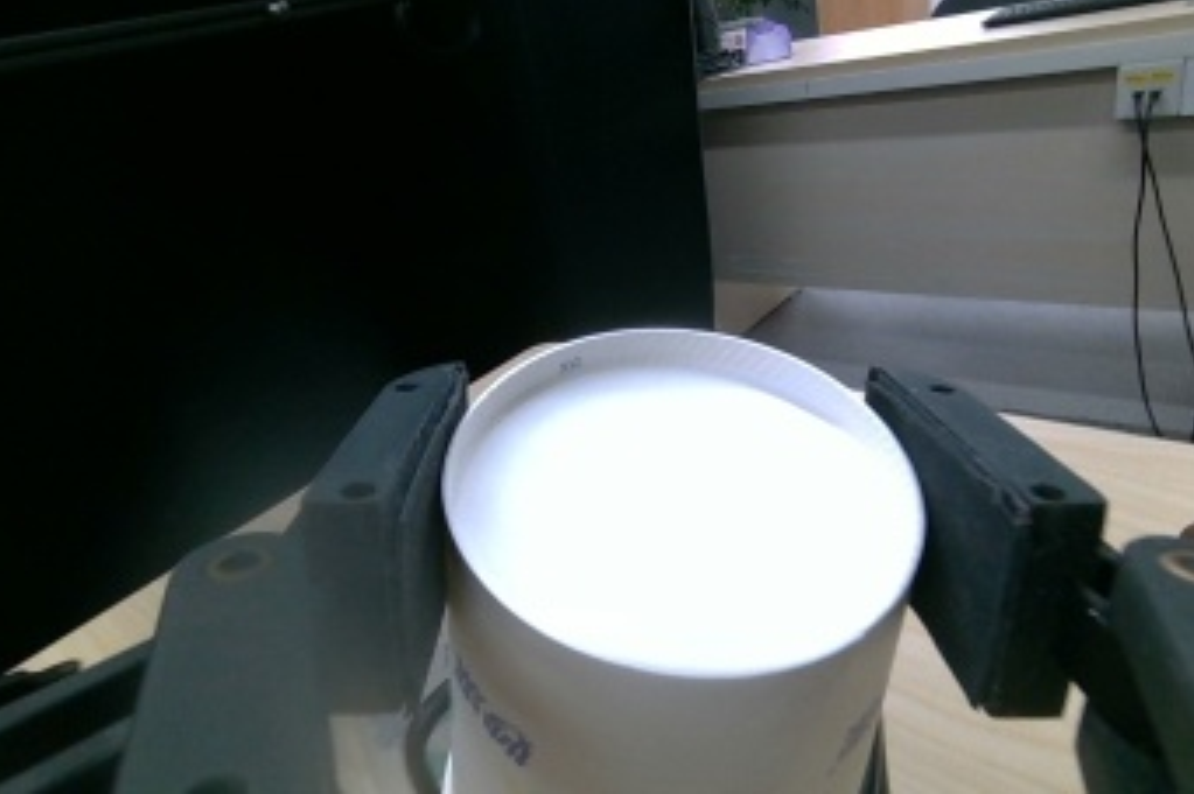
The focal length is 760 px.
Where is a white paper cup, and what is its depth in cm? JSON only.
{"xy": [684, 505], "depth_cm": 8.3}
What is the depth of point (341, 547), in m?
0.067
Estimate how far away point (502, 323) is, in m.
1.331
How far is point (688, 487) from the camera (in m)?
0.085
